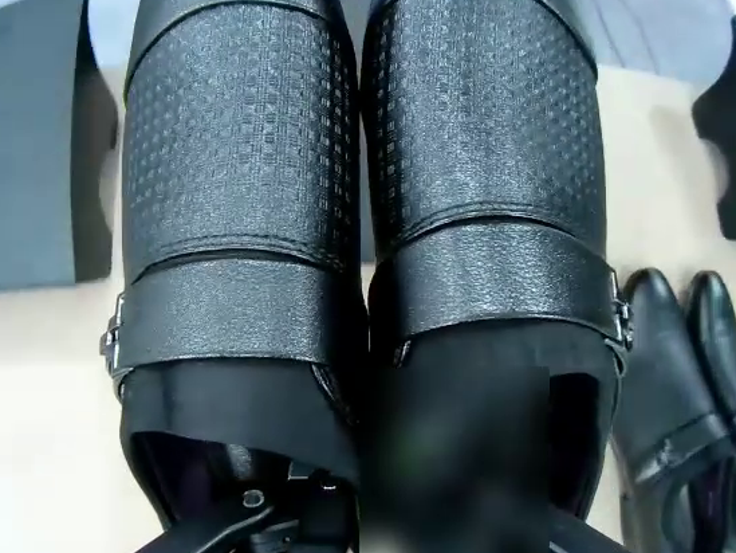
(1) Give me the depth of point (207, 36). In mm, please. Format: JSON
Solution: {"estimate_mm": 114}
(2) Point (177, 404) or point (94, 156), farther from camera? Format: JSON
Solution: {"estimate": "point (94, 156)"}
(3) Give me the direct distance from point (177, 404) to point (184, 234). In mm, please. Format: JSON
Solution: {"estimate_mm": 38}
(4) Find the depth of point (224, 391). In mm, please. Format: JSON
Solution: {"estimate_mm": 92}
